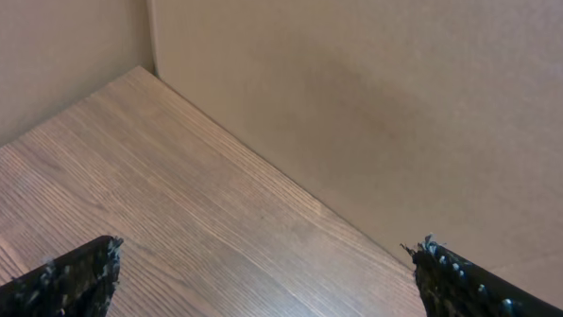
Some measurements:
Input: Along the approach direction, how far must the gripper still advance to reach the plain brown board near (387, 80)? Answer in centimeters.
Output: 27.6
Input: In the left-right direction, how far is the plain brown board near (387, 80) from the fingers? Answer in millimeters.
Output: right 131
